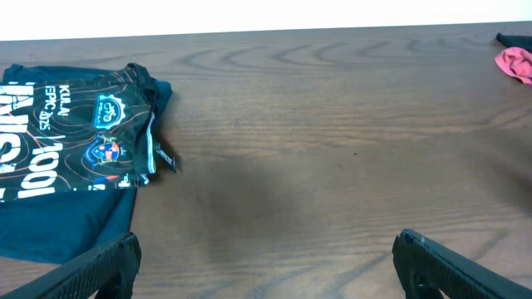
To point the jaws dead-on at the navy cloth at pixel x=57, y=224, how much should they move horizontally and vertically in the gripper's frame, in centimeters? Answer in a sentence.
The sideways and vertical offset from the gripper's axis to the navy cloth at pixel x=57, y=224 is 23.1 cm left and 13.1 cm down.
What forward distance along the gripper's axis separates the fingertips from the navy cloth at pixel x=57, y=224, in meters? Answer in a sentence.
The forward distance from the fingertips along the tool axis to the navy cloth at pixel x=57, y=224 is 0.156 m.
